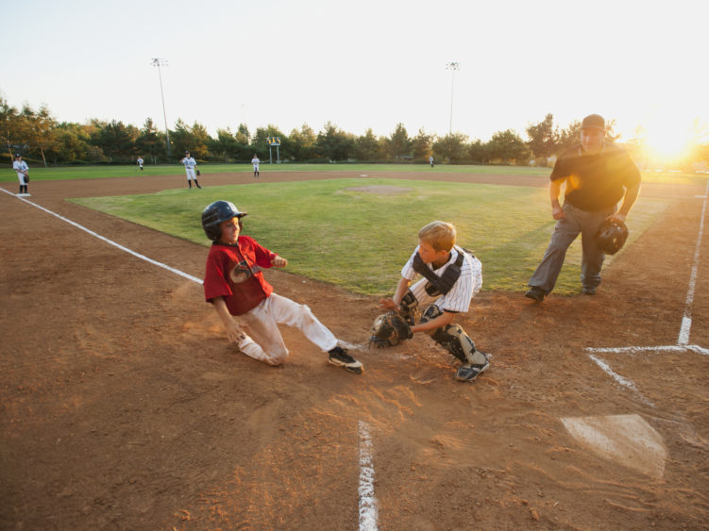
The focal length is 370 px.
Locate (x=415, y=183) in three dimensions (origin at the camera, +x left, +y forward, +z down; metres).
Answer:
(-3.95, 24.06, -5.28)

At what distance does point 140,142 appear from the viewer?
67.3m

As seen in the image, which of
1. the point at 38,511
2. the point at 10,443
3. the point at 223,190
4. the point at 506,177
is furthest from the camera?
the point at 506,177

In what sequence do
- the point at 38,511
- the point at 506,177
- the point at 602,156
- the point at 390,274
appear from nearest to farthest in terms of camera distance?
the point at 38,511
the point at 602,156
the point at 390,274
the point at 506,177

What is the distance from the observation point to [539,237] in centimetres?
930

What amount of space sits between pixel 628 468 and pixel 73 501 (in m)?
3.46

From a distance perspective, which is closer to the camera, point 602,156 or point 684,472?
point 684,472

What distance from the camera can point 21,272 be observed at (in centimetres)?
659

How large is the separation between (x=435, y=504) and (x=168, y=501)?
1.58 meters

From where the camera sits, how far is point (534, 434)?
2742mm

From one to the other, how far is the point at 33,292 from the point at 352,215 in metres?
8.36

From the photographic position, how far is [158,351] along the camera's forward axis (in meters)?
3.95

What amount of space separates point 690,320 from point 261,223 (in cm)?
964

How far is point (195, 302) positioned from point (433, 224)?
12.0ft

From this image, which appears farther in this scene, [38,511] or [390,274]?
[390,274]

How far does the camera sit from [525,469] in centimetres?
243

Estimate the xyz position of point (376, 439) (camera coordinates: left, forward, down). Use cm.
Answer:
(-16, 269, 125)

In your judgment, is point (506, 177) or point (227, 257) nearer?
point (227, 257)

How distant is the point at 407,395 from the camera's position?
3.20m

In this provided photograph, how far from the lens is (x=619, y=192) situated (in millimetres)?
4977

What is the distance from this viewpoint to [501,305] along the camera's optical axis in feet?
16.9

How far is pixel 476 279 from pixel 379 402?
146cm

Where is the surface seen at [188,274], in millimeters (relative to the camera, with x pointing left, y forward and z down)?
(2868, 6457, 163)
